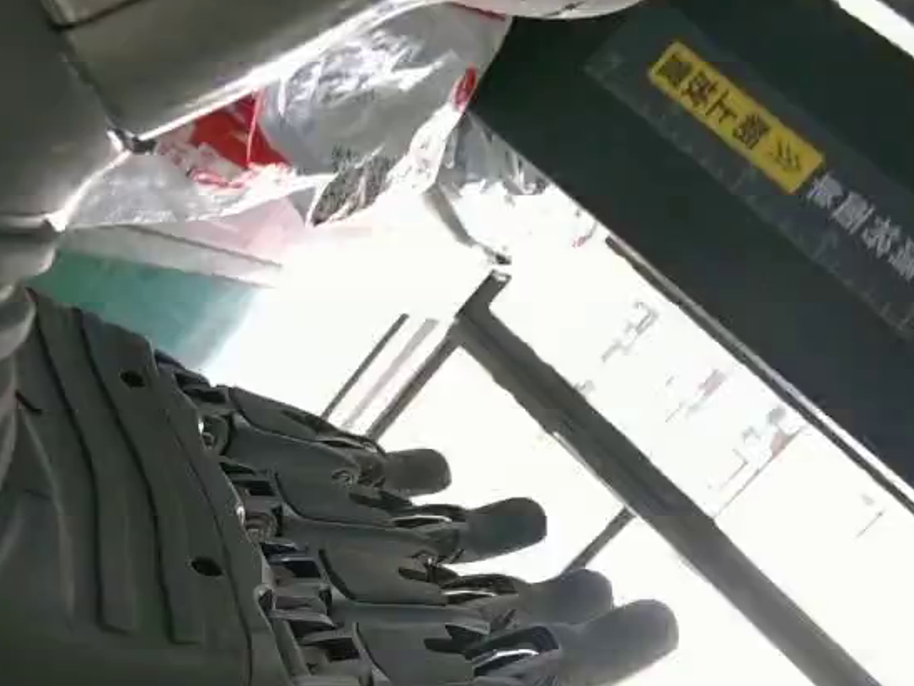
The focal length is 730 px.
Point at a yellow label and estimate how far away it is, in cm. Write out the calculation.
Position in the image: (682, 75)
Endpoints: (661, 57), (809, 176)
Size in the image = √((809 - 661)² + (176 - 57)²) = 190 px
Real size ≈ 9.3 cm
Distance = focal length × real size / size in the image = 730 × 9.3 / 190 = 35.7 cm
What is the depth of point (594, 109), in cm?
36.1
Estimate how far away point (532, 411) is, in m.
3.105
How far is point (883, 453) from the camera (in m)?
0.320
